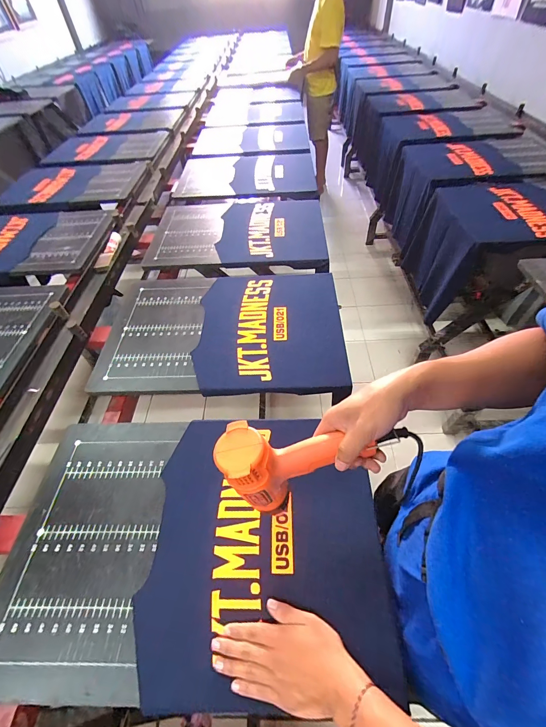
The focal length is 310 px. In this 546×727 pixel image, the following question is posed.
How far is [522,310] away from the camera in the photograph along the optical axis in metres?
2.045

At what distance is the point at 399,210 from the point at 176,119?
1.715 metres

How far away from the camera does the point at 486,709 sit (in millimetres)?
264

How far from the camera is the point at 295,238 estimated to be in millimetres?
1085

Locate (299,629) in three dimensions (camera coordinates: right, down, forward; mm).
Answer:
(35, 346, 405)

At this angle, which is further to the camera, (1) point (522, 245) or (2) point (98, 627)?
(1) point (522, 245)

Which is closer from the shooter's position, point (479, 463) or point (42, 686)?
point (479, 463)

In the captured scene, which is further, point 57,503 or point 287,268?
point 287,268

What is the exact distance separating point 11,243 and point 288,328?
1.192 meters

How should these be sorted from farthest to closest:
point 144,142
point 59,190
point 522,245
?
point 144,142, point 59,190, point 522,245

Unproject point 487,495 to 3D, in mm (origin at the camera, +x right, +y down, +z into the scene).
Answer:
(210, 129, 304)

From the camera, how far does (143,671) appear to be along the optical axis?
16.21 inches

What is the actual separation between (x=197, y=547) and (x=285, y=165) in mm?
1801

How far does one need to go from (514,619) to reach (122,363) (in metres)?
0.782

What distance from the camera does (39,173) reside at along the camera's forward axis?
1.628m

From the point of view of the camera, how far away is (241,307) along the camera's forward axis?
87.1cm

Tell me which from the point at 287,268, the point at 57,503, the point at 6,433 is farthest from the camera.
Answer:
the point at 287,268

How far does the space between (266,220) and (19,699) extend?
4.262 ft

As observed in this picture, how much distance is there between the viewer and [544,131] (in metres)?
1.673

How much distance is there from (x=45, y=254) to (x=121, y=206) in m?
0.438

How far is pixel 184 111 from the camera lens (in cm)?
217.2

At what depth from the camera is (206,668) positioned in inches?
16.03

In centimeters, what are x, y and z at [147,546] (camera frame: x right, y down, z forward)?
(-20.3, 29.7, 50.4)
